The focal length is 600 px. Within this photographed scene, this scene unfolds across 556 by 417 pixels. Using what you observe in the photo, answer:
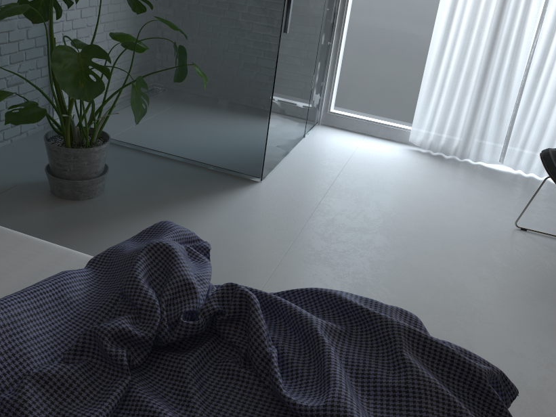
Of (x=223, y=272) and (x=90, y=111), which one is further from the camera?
(x=90, y=111)

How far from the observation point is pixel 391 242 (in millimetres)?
2914

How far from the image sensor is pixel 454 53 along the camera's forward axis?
12.5 feet

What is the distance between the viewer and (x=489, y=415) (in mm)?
1245

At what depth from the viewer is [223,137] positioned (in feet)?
10.8

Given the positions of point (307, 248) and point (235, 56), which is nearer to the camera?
point (307, 248)

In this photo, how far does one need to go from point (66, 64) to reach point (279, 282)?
3.93 ft

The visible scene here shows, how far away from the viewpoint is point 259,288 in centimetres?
243

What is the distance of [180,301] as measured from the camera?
129cm

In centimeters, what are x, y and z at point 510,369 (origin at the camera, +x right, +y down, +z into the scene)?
(82, 57, 220)

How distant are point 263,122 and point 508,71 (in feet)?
5.45

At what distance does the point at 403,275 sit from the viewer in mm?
2658

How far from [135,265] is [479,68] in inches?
124

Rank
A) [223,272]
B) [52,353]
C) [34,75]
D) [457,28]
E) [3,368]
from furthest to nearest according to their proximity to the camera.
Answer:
1. [457,28]
2. [34,75]
3. [223,272]
4. [52,353]
5. [3,368]

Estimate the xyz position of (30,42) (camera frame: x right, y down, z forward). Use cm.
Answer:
(-139, -93, 328)

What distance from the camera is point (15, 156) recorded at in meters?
3.21

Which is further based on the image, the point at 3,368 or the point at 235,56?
the point at 235,56

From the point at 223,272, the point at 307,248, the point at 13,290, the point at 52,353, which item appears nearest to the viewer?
the point at 52,353

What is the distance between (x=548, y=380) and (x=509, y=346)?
181 millimetres

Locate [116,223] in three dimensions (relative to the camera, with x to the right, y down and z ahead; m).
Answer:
(-0.74, 0.07, 2.73)

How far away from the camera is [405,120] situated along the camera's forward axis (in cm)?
420

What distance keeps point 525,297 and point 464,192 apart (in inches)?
41.3

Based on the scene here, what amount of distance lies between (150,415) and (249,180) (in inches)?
90.5
